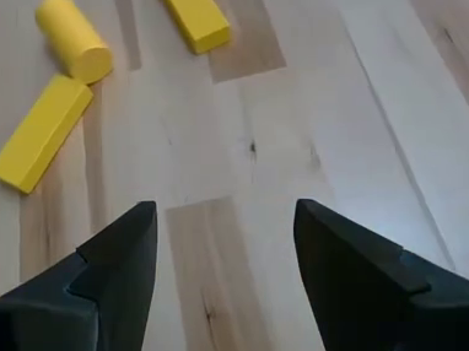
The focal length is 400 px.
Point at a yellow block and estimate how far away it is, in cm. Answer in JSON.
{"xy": [21, 163], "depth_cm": 23.2}
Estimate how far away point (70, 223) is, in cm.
22.8
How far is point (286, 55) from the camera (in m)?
0.250
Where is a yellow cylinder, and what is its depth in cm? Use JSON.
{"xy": [80, 49], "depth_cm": 24.4}
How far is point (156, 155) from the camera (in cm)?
23.7
